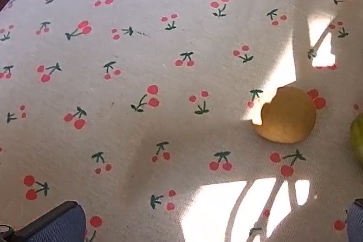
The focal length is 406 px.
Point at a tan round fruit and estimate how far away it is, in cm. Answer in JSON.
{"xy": [285, 114], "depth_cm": 18.4}
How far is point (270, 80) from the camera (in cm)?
22.0
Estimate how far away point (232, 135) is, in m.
0.203
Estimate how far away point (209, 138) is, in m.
0.203
